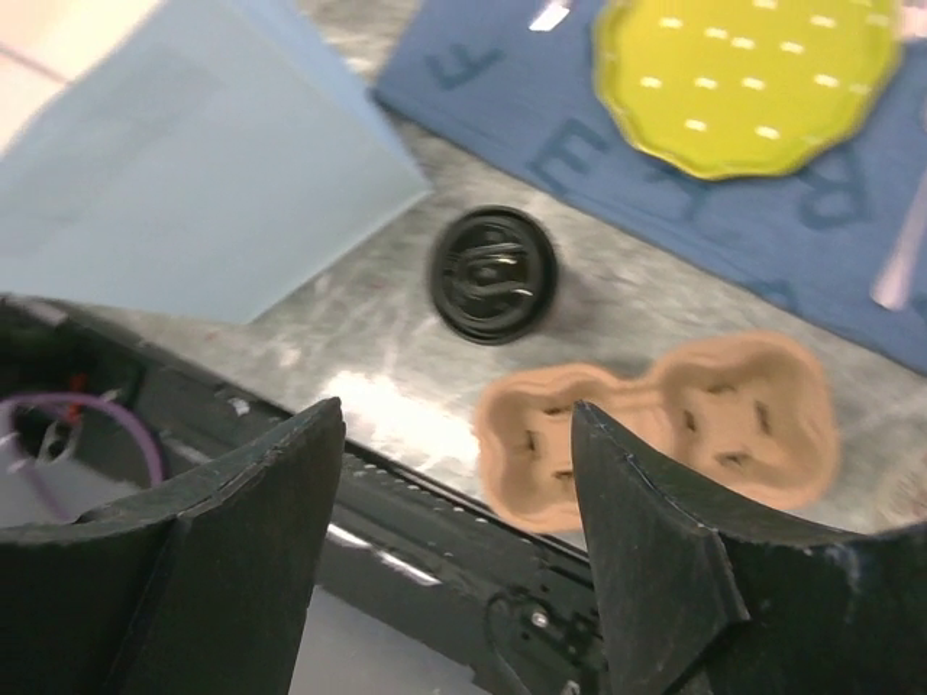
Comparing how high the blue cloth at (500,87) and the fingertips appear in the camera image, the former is higher.
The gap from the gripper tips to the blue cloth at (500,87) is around 15 inches.
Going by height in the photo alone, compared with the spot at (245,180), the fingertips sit lower.
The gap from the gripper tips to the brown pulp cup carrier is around 11 inches.
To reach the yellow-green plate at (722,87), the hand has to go right.
